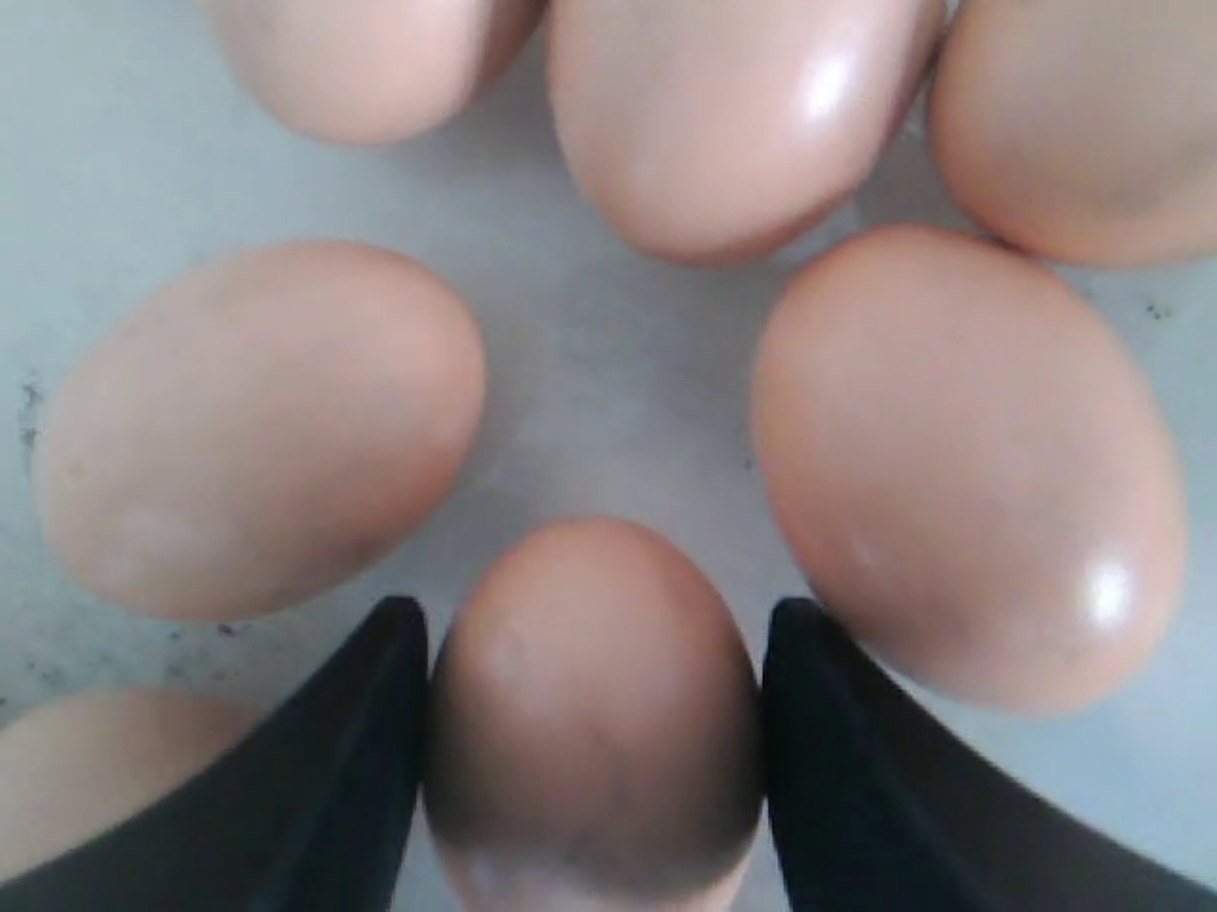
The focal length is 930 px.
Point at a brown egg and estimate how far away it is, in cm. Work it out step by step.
Position in the image: (965, 451)
Opposite edges: (823, 258), (1119, 683)
Span in pixels = sqrt((1119 - 823)^2 + (683 - 258)^2) = 518 px
Actual span: about 5.4 cm
Depth = focal length * actual span / span in pixels = 930 * 5.4 / 518 = 9.7 cm
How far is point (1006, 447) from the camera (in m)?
0.092
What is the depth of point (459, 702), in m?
0.100
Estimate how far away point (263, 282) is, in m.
0.109
